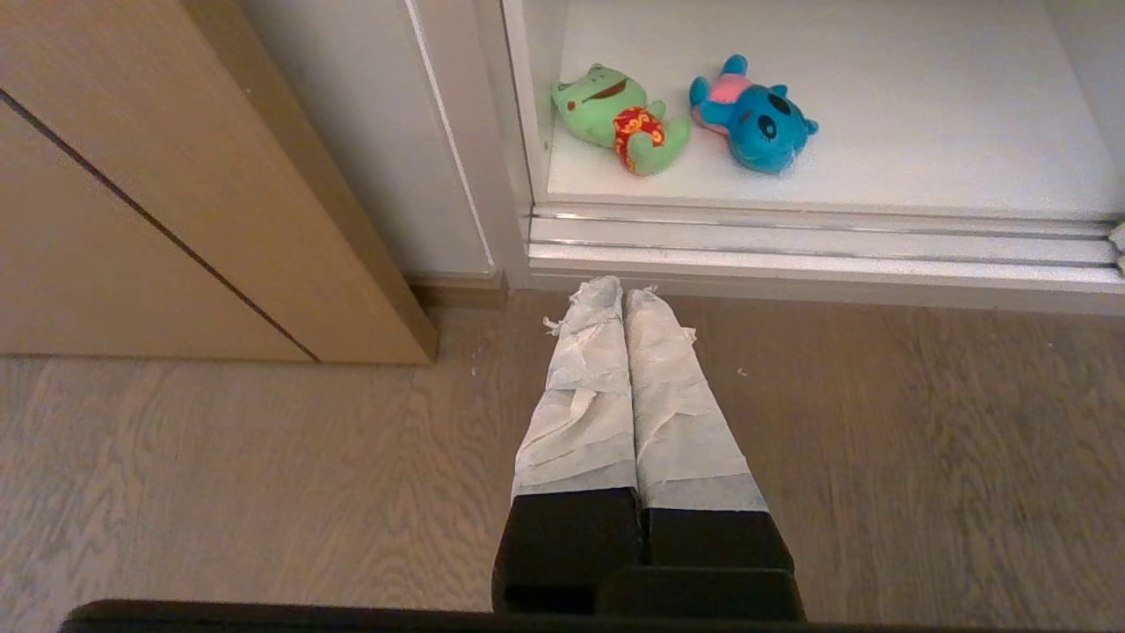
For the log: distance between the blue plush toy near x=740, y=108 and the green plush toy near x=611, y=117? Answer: Around 17 cm
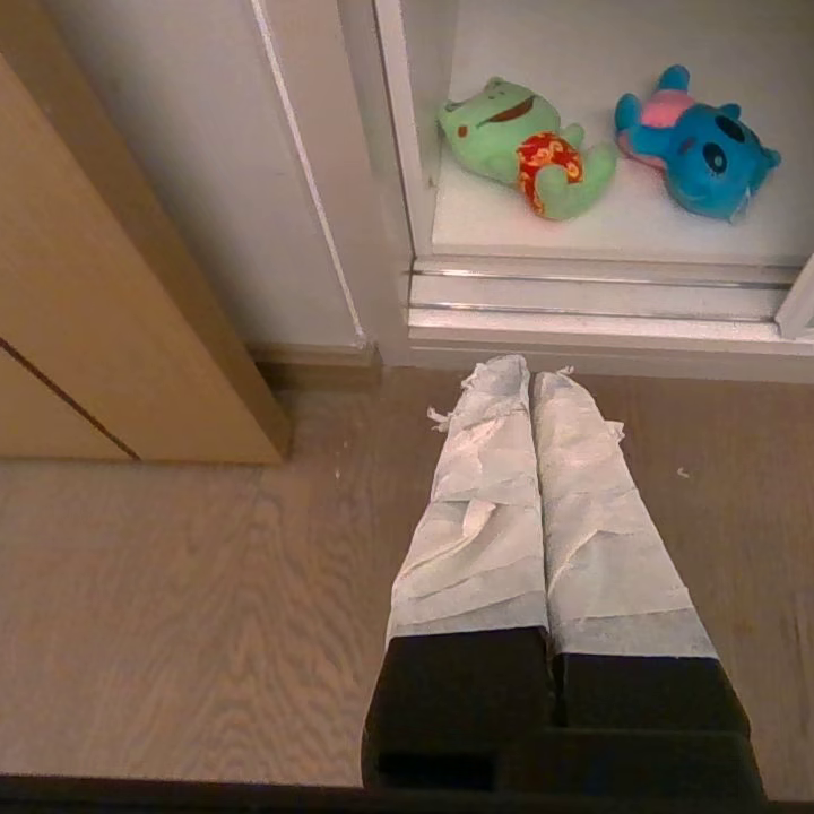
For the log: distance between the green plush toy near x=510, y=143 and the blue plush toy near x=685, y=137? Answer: Around 17 cm
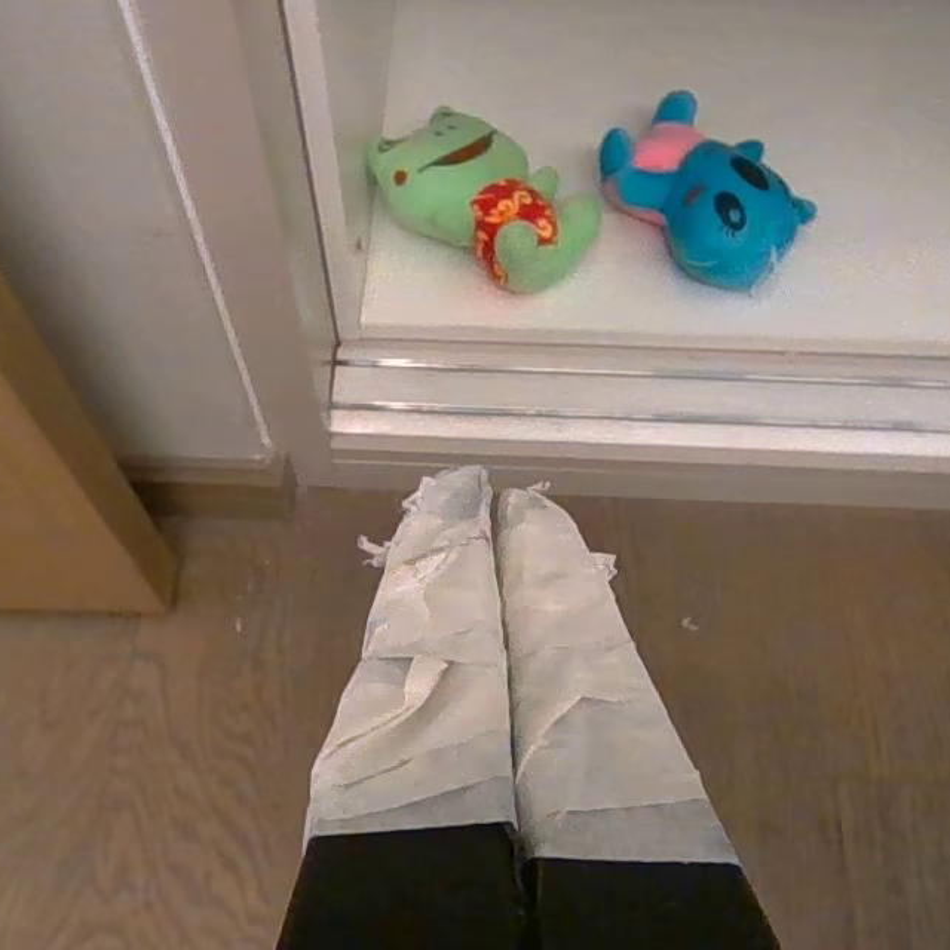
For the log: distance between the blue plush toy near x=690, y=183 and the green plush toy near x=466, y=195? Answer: Around 17 cm
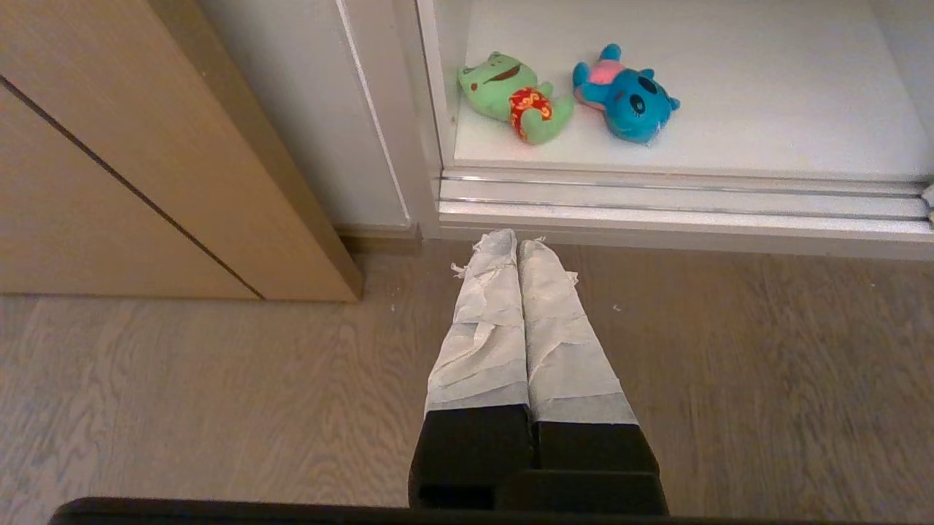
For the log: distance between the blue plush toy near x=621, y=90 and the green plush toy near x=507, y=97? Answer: Around 17 cm
